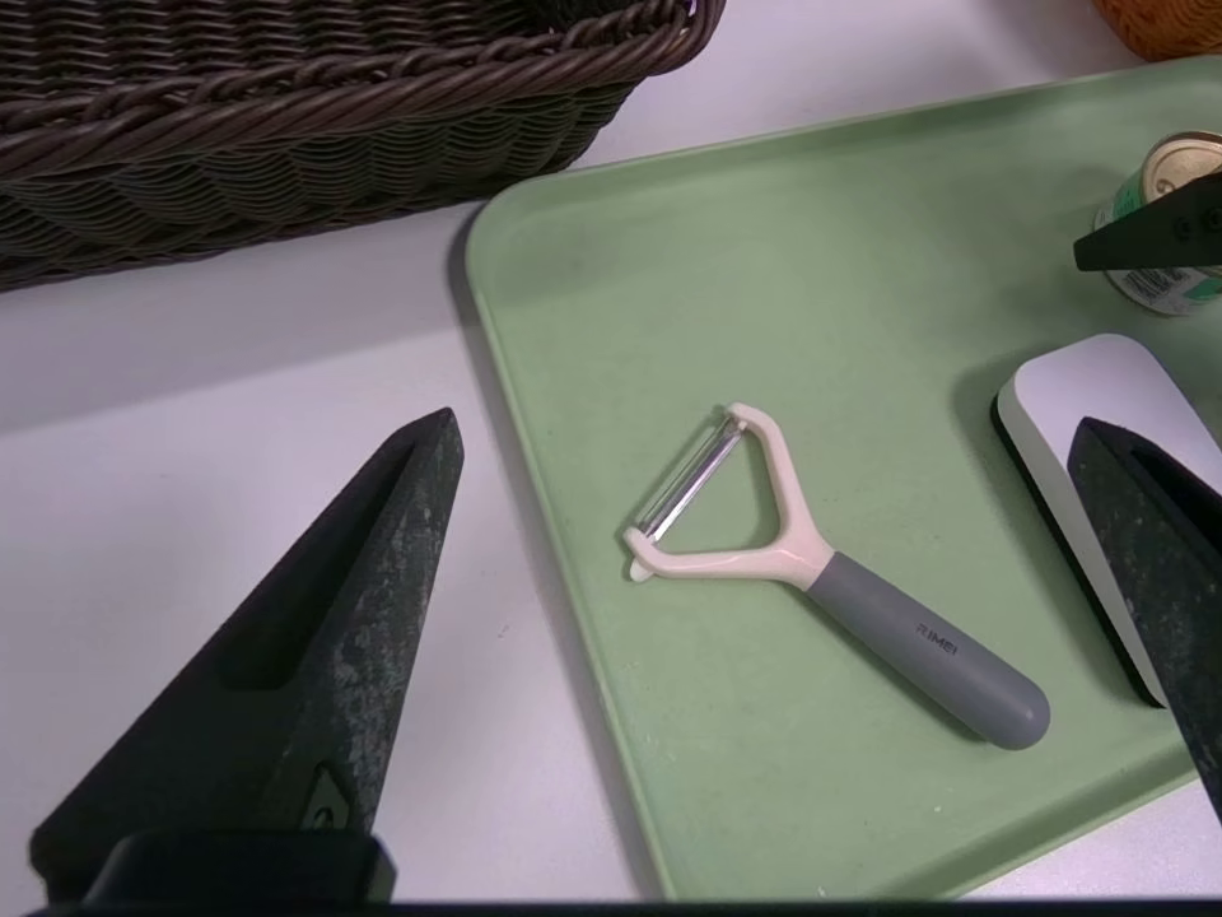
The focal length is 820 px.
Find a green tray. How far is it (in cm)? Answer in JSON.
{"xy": [821, 275], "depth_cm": 31.5}
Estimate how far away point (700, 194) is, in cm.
31.7
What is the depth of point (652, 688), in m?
0.25
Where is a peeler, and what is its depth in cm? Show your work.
Location: (962, 676)
Endpoints: (674, 475), (999, 746)
Size in pixels = √((999 − 674)² + (746 − 475)²) = 423 px
True size ≈ 13.3 cm
Distance = focal length × true size / size in pixels = 820 × 13.3 / 423 = 25.8 cm
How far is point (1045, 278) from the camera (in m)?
0.33
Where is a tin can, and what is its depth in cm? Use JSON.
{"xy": [1189, 154], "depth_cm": 32.1}
